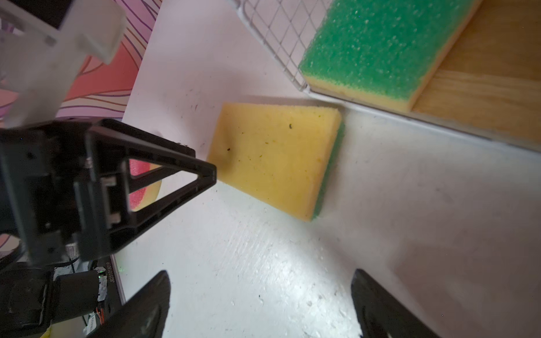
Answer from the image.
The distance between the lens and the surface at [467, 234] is 0.10 metres.
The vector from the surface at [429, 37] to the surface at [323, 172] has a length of 0.08 metres.
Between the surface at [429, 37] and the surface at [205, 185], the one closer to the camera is the surface at [429, 37].
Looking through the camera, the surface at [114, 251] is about 0.11 metres away.
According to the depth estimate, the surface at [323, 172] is 0.14 metres from the camera.
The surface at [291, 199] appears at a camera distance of 0.14 metres.
